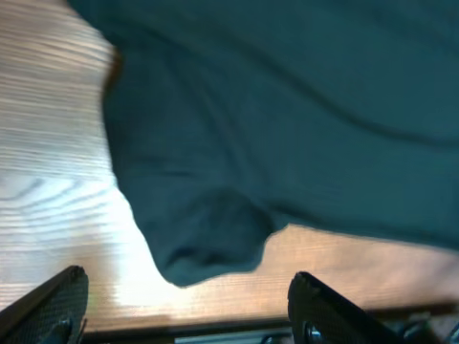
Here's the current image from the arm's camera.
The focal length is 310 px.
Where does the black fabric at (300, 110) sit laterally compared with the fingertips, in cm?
Roughly 10.1 centimetres right.
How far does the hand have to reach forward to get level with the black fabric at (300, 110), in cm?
Roughly 21.0 centimetres.
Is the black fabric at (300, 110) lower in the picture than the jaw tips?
No.
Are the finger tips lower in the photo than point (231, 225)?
Yes.
